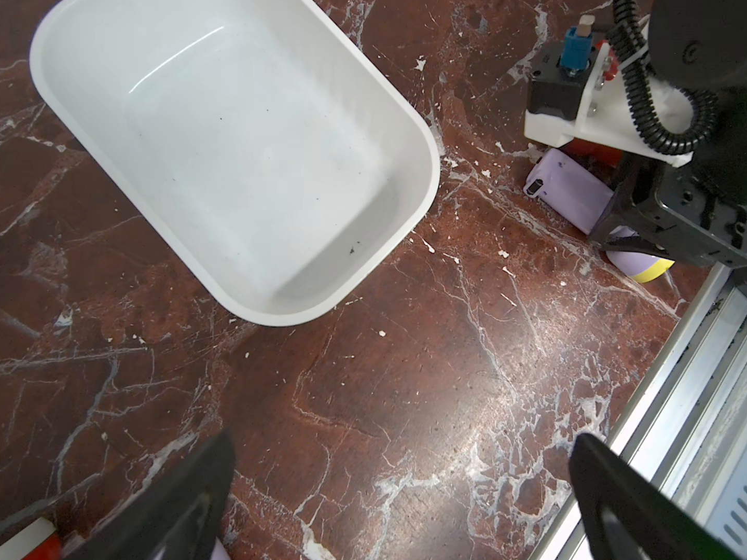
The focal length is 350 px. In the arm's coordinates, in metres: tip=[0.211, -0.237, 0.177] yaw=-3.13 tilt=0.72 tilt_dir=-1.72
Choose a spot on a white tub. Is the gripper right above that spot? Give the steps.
White tub: at (256, 137)
Going straight down, the gripper lands at: (370, 385)
Offset right in the image ≈ -0.095 m
Offset up in the image ≈ 0.178 m
Image right, in the arm's axes = (cos(yaw), sin(yaw)) = (cos(-3.13), sin(-3.13)) = (-1.000, -0.012)
Image up, in the arm's axes = (-sin(yaw), cos(yaw)) = (0.012, -1.000)
Move = offset right * image right + offset up * image up = -0.095 * (-1.000, -0.012) + 0.178 * (0.012, -1.000) = (0.097, -0.177) m
New position = tip + move = (0.211, -0.237) + (0.097, -0.177) = (0.308, -0.414) m
Length of the move = sqrt(0.097^2 + (-0.177)^2) = 0.202 m
Lined up (within 0.02 m)? 0.202 >= 0.02, so no
